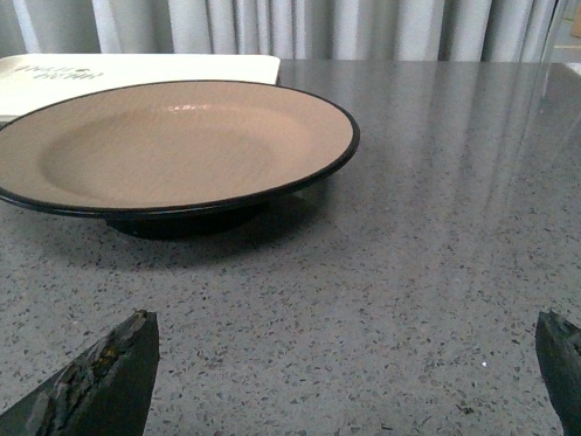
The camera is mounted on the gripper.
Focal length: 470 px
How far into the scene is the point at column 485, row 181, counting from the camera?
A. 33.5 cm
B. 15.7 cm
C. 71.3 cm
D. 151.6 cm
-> A.
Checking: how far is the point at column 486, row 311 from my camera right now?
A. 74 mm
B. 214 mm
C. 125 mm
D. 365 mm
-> B.
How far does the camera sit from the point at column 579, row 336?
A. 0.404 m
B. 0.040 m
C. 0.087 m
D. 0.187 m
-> C.
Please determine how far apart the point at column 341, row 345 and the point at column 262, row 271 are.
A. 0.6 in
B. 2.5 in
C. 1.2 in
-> B.
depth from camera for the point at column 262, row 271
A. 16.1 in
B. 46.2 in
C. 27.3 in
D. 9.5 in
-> D.
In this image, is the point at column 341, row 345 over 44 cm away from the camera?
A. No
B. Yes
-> A.
